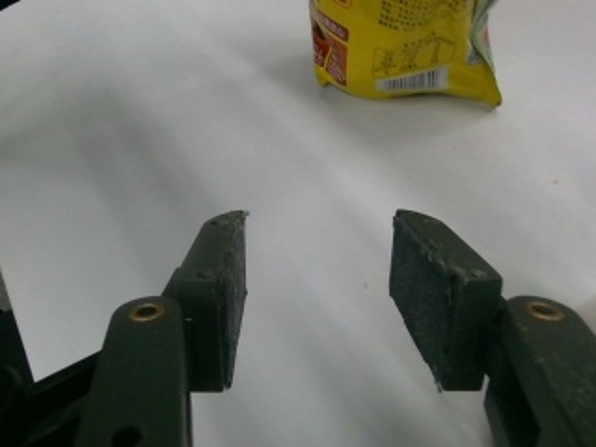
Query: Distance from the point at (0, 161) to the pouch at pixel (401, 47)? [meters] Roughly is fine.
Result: 0.24 m
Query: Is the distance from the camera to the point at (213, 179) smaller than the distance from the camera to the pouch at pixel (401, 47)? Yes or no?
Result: no
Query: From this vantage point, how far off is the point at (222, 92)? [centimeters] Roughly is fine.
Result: 24 cm
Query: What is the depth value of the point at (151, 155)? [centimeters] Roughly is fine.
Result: 23 cm
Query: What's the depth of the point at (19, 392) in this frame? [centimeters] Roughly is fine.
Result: 6 cm
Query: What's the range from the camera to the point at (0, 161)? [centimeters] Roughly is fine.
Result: 25 cm
